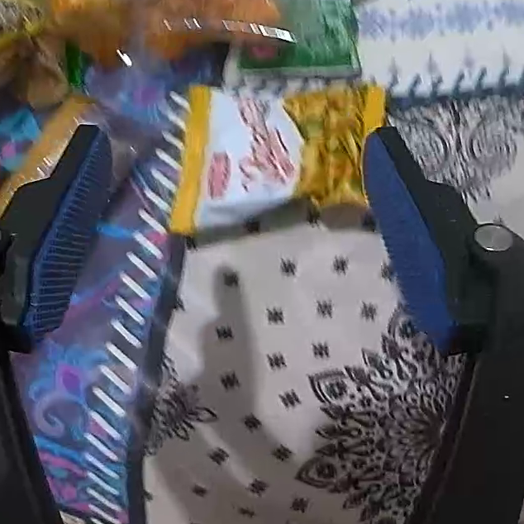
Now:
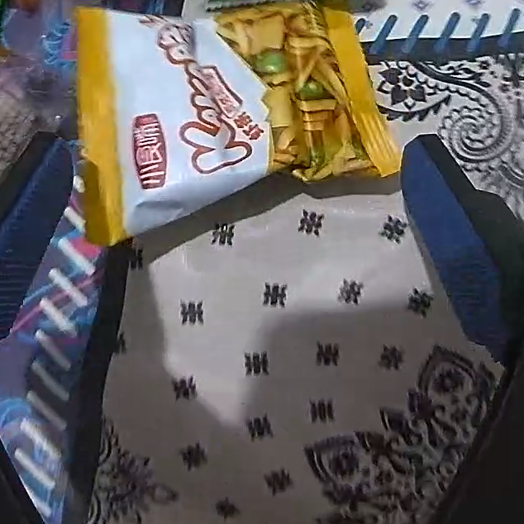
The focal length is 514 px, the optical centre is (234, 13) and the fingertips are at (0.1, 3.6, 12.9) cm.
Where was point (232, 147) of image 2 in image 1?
[272, 177]
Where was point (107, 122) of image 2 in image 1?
[199, 160]
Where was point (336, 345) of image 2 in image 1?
[330, 302]
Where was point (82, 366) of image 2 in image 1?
[151, 321]
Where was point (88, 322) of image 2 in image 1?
[157, 289]
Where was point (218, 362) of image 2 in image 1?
[248, 314]
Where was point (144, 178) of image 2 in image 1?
[212, 193]
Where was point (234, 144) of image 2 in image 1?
[274, 176]
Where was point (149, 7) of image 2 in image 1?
[200, 73]
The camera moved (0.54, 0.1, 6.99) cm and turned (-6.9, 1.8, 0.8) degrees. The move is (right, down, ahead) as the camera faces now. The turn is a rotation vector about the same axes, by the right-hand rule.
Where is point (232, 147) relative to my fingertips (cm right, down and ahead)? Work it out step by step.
Same point in image 1: (272, 177)
Lens distortion: too large to triangulate
Estimated depth: about 12.2 cm
Right of the camera = (x - centre x) * depth / focal length = (232 - 234) * 12.2 / 514 = 0.0 cm
Down from the camera = (y - centre y) * depth / focal length = (147 - 13) * 12.2 / 514 = 3.2 cm
From the fingertips = (right, down, depth) - fingertips = (0.0, 3.2, 12.2) - (0.1, 3.6, 12.9) = (-0.1, -0.4, -0.7) cm
Is that point where the fingertips would close? yes
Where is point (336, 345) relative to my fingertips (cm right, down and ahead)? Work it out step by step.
Same point in image 1: (330, 302)
Lens distortion: noticeable, but triangulation still works here
Without the rotation = (330, 302) rotated by (6.9, -1.8, -0.8) degrees = (312, 223)
Shift in y = 223 - 345 = -122 px
Pixels from centre = 223 - 13 = 210 px
Depth = (focal length * move down - pixels from centre * move ahead) / shift = (514 * 0.1 - 210 * 6.99) / (-122) = (51.4 - 1467.9) / (-122) = -1416.5 / (-122) = 11.6 cm
Right of the camera: about 2.8 cm
Down from the camera: about 9.0 cm
From the fingertips = (right, down, depth) - fingertips = (2.8, 9.0, 11.6) - (0.1, 3.6, 12.9) = (2.7, 5.4, -1.3) cm
Is that point where the fingertips would close? no
